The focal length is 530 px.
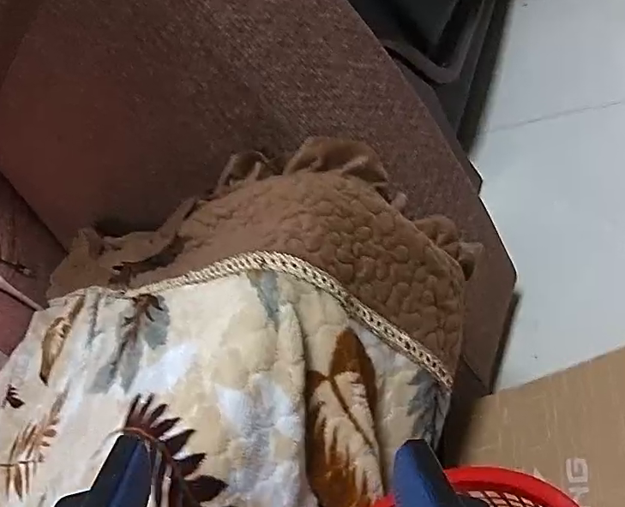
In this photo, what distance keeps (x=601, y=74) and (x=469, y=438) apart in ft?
2.934

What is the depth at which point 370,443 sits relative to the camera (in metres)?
0.368

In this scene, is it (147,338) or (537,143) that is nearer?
(147,338)

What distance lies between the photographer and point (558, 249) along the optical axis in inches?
29.94

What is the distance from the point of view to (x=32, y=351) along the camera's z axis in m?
0.694

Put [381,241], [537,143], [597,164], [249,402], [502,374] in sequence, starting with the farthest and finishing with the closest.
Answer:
[537,143], [597,164], [502,374], [381,241], [249,402]

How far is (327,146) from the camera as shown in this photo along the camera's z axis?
44.6 centimetres

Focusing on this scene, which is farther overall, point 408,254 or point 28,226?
point 28,226

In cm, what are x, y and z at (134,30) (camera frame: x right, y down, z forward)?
(-15.4, -20.4, 42.4)

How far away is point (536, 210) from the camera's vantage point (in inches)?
32.88

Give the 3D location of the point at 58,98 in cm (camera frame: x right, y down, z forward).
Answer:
(-29.7, -19.3, 55.9)

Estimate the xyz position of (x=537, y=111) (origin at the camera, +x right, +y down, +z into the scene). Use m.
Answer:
(0.471, -0.304, 1.004)

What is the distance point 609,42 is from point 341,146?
991 mm

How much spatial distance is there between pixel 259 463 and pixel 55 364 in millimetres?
392

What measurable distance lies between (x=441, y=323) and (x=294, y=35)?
0.288 meters

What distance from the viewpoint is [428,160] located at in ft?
1.880

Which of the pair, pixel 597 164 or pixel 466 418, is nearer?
pixel 466 418

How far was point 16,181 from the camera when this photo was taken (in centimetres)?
84.9

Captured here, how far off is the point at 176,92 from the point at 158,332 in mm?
223

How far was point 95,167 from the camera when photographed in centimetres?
65.0

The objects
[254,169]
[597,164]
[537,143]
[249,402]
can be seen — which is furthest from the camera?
[537,143]

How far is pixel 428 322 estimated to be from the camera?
427 millimetres

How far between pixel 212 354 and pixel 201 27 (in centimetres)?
26.6
